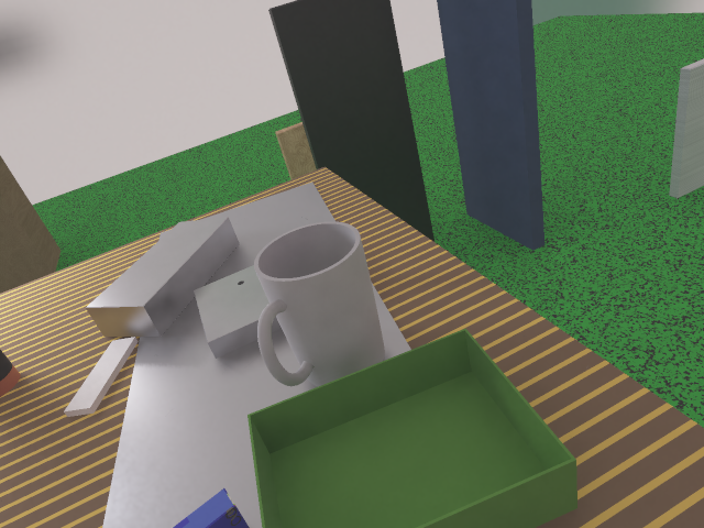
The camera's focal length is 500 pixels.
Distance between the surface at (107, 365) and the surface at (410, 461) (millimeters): 342 mm
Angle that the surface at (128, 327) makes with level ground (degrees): 90 deg
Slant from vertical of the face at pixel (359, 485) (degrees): 90 deg
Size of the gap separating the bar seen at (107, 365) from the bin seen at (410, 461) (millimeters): 200 mm
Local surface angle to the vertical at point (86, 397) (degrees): 90 deg
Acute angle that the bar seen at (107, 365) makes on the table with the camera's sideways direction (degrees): 87 deg
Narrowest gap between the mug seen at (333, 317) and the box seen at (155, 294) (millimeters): 185 mm
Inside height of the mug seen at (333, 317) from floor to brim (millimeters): 112 mm
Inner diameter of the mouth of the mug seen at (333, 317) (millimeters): 78 mm
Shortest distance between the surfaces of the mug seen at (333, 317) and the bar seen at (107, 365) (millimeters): 202 mm
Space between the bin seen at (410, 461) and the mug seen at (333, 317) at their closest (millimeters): 22 mm
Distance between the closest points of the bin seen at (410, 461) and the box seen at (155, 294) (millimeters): 233 mm
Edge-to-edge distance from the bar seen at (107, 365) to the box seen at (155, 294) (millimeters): 6 mm
